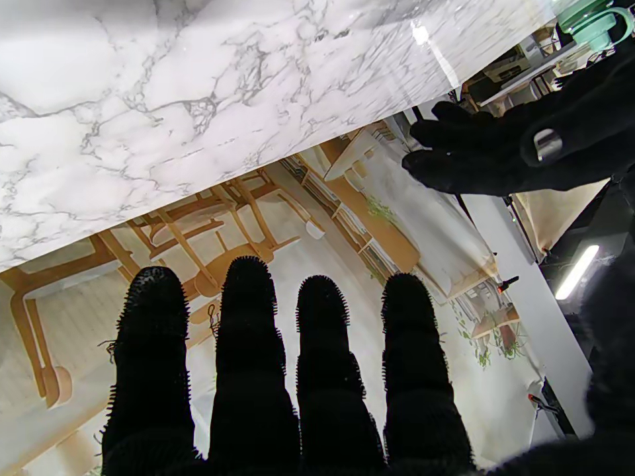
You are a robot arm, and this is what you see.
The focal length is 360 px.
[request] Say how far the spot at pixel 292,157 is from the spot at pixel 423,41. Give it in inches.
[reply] 22.5
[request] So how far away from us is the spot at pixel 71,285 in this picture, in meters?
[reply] 0.514
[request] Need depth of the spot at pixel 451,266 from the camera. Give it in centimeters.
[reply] 118.4
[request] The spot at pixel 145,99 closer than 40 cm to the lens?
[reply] Yes
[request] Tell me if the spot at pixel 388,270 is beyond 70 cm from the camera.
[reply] Yes
